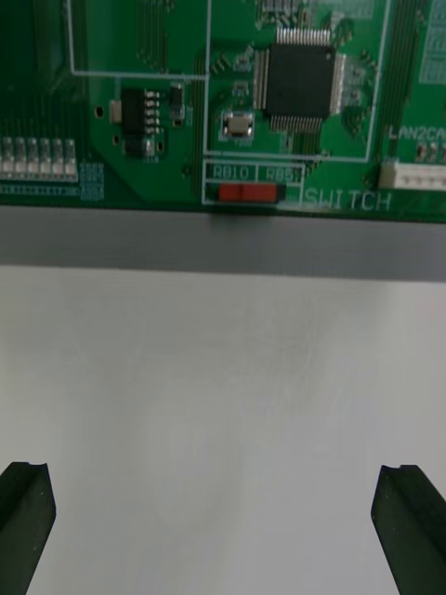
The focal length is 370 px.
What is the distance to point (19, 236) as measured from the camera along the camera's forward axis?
63 mm

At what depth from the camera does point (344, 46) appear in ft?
0.18

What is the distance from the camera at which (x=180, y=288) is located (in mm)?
200

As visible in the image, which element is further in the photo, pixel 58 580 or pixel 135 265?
pixel 58 580

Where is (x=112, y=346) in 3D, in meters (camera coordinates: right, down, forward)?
(-0.060, 0.028, 0.211)

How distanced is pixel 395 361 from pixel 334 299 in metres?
0.05

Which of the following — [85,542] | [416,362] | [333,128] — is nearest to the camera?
[333,128]

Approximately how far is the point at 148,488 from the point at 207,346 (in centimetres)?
9.8

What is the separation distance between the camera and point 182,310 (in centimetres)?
20.4

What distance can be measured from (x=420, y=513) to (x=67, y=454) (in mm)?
202

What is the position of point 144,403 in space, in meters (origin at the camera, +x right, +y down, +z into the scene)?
(-0.043, 0.063, 0.216)

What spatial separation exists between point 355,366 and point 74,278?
16.5 centimetres

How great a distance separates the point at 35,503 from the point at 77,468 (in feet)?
0.51

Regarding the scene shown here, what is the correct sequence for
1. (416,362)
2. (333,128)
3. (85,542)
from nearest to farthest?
1. (333,128)
2. (416,362)
3. (85,542)

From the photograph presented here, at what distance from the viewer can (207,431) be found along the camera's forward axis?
21.8cm

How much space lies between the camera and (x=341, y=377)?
0.21 meters

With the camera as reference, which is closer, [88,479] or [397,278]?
[397,278]

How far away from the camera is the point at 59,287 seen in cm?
20.4

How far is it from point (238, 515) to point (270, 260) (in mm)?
215

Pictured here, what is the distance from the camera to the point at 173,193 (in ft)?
0.20

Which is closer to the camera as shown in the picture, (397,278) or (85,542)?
(397,278)

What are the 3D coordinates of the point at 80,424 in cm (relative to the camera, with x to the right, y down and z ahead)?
(-8.3, 7.6, 21.9)

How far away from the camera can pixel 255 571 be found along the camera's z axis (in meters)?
0.23
